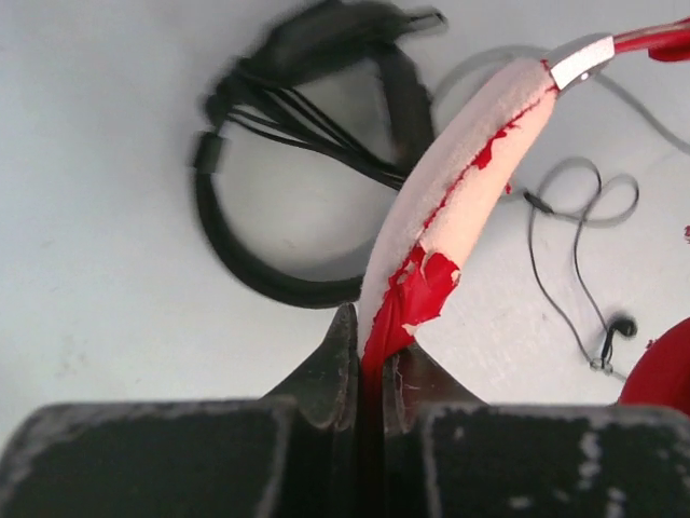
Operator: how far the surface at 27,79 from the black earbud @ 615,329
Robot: Just about 18.2 in.
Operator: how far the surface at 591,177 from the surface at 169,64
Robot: Just about 12.3 in.
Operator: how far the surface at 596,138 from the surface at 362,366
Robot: Just about 12.2 in.
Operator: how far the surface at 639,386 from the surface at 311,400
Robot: Just about 5.5 in.
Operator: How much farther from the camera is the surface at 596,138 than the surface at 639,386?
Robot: by 6.4 in
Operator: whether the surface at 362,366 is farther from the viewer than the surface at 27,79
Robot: No.
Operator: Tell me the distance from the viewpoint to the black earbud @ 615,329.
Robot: 13.1 in.
